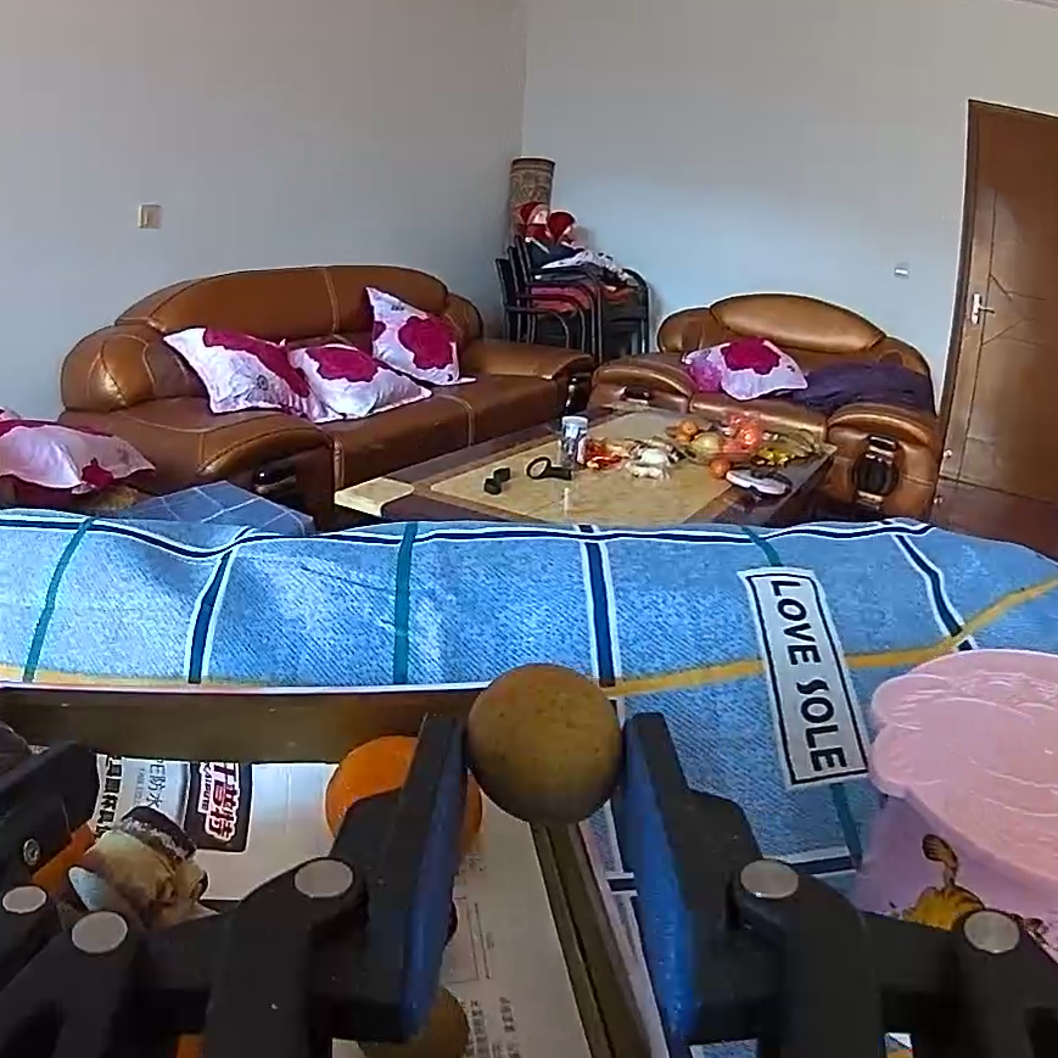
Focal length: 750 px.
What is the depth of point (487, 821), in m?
0.236
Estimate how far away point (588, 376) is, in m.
3.468
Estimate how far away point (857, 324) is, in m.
3.333
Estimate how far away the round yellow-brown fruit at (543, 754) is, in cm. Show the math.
Real size ≈ 2.5 cm
Edge pixels: (543, 665), (543, 823)
Size in the image = 823 - 665 = 158 px
Distance from the camera = focal length * real size / size in the image = 750 * 2.5 / 158 = 11.9 cm
